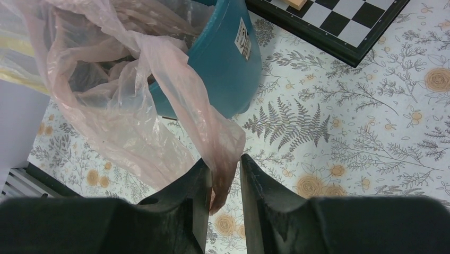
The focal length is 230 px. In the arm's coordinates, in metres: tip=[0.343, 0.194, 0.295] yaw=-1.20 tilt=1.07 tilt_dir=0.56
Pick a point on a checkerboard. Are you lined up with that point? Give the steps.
Checkerboard: at (343, 26)
Spot straight below the gripper: (282, 163)
Gap right in the picture ≈ 0.115 m
Gap up in the picture ≈ 0.225 m
Picture right, in the arm's axes = (cos(yaw), sin(yaw)) = (cos(-1.20), sin(-1.20)) = (0.362, -0.932)
Picture up, in the arm's axes = (-sin(yaw), cos(yaw)) = (0.932, 0.362)
Move = gap right × picture right + gap up × picture up = 0.115 × (0.362, -0.932) + 0.225 × (0.932, 0.362) = (0.251, -0.026) m
Target = tip + move = (0.343, 0.194) + (0.251, -0.026) = (0.594, 0.168) m
Distance to move = √(0.251² + (-0.026)²) = 0.252 m
Lined up (within 0.02 m)? 0.252 ≥ 0.02, so no
